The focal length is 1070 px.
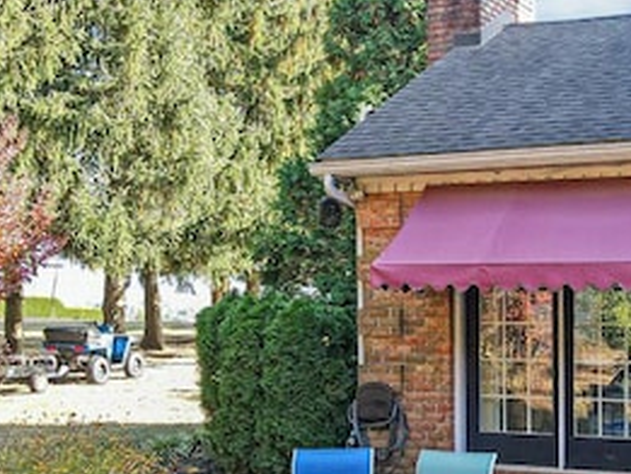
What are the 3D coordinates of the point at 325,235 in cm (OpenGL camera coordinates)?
(18, 2, -1819)

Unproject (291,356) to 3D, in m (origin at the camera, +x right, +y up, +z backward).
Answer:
(-0.28, -1.46, -13.07)

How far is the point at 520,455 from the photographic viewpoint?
38.9 ft

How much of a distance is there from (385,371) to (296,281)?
6.31 meters

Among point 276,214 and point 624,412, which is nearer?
point 624,412

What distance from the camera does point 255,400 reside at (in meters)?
13.4

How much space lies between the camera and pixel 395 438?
12.1 meters

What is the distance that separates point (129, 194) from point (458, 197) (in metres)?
16.5

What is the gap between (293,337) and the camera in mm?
13086

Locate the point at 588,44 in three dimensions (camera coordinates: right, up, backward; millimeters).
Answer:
(3730, 2631, -14302)

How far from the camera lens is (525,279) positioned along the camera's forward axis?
1032 cm

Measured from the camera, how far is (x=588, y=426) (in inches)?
456

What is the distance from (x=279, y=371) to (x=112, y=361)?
16.3 meters

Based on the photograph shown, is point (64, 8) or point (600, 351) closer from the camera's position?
point (600, 351)

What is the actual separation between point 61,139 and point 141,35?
314cm

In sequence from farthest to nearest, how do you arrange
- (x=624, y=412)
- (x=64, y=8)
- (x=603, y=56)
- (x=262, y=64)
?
(x=262, y=64) → (x=64, y=8) → (x=603, y=56) → (x=624, y=412)

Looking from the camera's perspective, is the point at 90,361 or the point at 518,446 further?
the point at 90,361

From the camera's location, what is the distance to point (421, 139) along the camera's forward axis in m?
12.4

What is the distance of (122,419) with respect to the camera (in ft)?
67.7

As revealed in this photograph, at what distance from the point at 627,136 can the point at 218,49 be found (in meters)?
20.6

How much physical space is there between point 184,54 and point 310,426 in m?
16.7

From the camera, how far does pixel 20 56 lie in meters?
24.8

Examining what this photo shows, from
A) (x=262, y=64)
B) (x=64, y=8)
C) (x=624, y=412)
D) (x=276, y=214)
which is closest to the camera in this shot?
(x=624, y=412)
